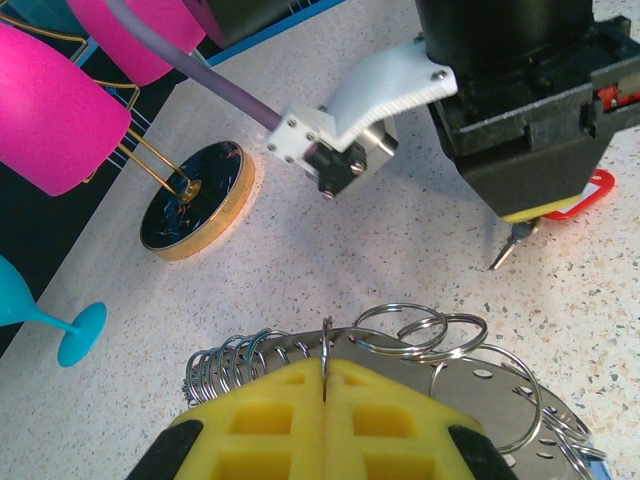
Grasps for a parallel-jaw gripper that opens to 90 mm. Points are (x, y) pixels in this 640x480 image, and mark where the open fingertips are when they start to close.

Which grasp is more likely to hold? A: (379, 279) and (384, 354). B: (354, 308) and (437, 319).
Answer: A

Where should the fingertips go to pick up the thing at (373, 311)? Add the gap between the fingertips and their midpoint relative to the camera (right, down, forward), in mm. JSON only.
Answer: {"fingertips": [[392, 293], [393, 332]], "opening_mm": 26, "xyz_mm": [45, 45, 240]}

